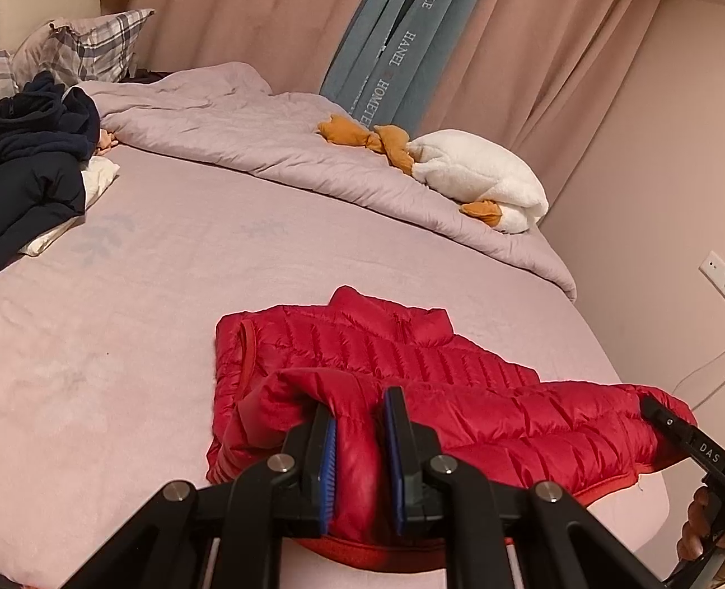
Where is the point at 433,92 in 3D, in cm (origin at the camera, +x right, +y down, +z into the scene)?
(29.9, -86.7, 127.0)

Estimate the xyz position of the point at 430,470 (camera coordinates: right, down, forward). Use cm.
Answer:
(1.6, 4.0, 7.1)

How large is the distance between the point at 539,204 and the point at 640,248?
0.621 meters

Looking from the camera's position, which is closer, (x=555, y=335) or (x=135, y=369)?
(x=135, y=369)

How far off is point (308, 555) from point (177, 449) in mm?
152

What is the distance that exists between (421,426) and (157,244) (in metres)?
0.499

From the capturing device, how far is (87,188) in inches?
16.66

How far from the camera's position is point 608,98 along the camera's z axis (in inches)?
47.42

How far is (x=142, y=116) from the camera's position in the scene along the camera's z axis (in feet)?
2.044

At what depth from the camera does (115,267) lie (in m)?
0.384

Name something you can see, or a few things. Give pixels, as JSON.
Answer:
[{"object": "red quilted puffer jacket", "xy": [421, 393]}]

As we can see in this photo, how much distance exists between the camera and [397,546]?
7.4cm

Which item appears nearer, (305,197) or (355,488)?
(355,488)

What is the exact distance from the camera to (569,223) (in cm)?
148.9

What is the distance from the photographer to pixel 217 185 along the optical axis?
65.0 centimetres

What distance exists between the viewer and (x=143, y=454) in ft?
0.785

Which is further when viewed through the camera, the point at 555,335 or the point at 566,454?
the point at 555,335

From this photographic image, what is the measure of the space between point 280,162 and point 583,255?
1382 mm
